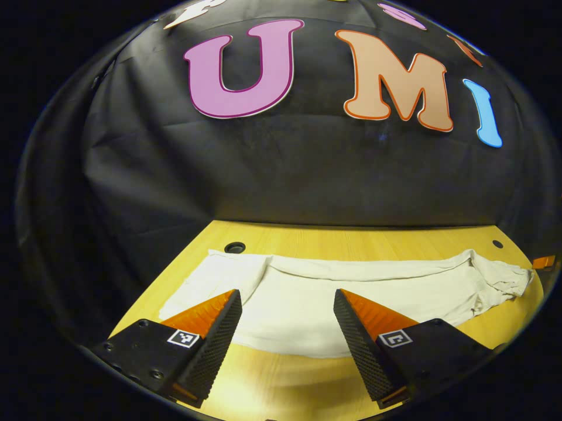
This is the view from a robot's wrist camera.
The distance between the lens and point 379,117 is 17.4 cm.
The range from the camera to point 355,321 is 8.8 cm.
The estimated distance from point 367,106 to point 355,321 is 23.6 cm.
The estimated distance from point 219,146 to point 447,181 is 34.8 cm.
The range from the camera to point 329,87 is 16.3 cm.
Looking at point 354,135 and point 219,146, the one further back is point 219,146.
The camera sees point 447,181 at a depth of 20.1 cm.
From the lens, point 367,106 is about 16.9 cm away.
